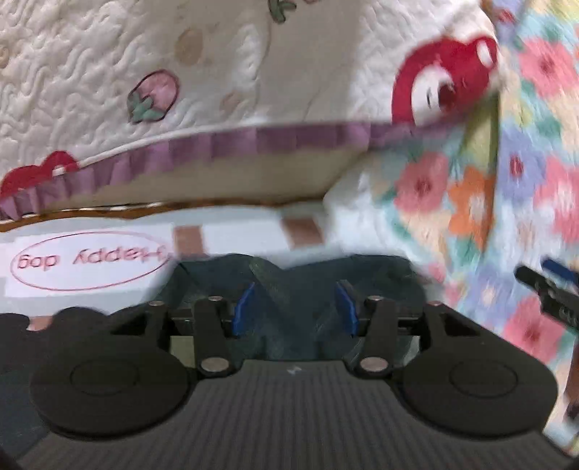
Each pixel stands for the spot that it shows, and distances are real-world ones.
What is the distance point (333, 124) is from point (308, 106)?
4.8cm

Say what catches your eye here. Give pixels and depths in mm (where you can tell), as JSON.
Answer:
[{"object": "strawberry quilt", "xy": [181, 72], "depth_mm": 250}, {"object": "dark green garment", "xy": [289, 286]}]

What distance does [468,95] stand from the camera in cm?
32.9

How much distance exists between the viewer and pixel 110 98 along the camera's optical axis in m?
0.232

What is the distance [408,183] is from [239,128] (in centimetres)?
34.5

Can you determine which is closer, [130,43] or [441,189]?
[130,43]

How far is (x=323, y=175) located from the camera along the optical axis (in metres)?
0.457

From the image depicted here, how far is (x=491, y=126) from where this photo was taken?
424 mm

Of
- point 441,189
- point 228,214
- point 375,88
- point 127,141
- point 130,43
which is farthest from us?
point 441,189

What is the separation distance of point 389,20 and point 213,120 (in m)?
0.273

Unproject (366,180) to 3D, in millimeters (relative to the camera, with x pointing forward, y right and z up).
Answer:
(488, 140, 79)

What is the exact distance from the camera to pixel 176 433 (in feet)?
0.118

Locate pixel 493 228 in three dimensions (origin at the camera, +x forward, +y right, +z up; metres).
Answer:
(0.453, 0.423, -0.013)

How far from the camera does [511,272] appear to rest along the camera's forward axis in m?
0.424

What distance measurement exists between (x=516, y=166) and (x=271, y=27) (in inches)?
19.90

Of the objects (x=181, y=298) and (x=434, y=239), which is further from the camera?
(x=434, y=239)

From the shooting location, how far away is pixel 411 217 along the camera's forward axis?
548mm

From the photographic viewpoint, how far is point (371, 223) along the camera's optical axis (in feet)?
1.627
